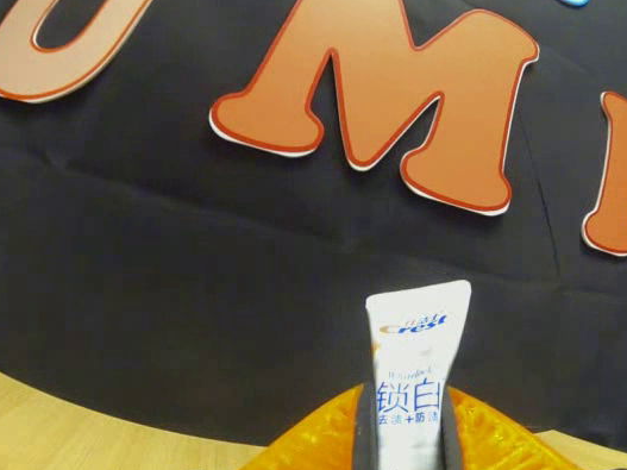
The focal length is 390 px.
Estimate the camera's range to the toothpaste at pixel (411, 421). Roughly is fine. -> Around 0.11 m.
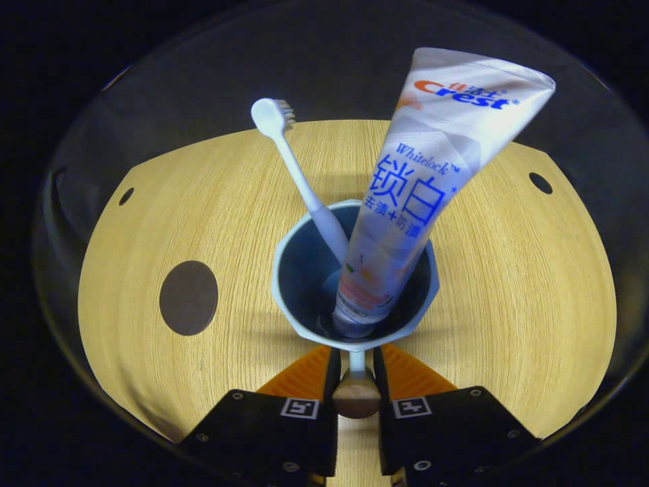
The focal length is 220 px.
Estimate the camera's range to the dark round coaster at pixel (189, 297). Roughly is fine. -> Around 0.21 m.
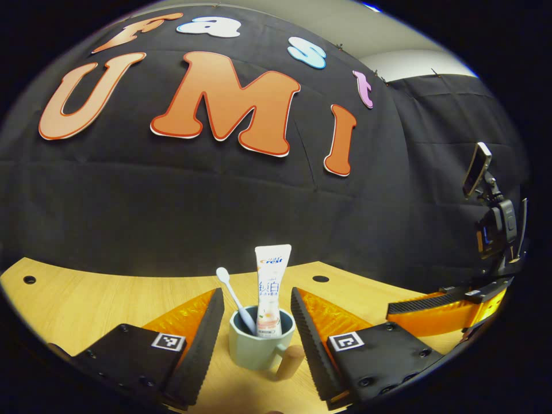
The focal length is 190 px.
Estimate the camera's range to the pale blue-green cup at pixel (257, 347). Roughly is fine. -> Around 0.15 m.
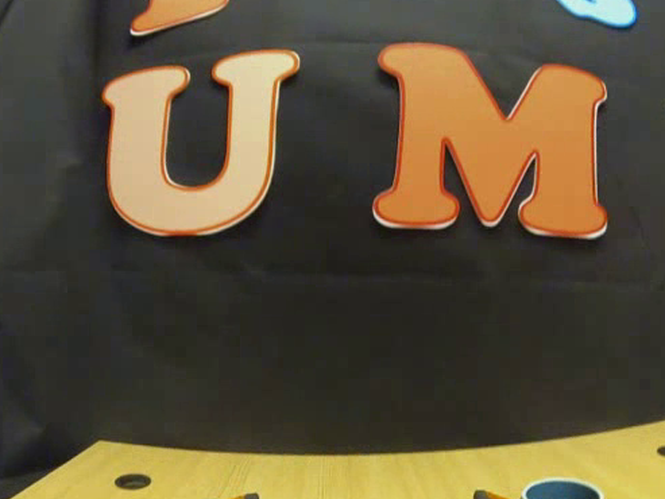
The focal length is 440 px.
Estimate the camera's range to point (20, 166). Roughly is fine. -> Around 0.61 m.
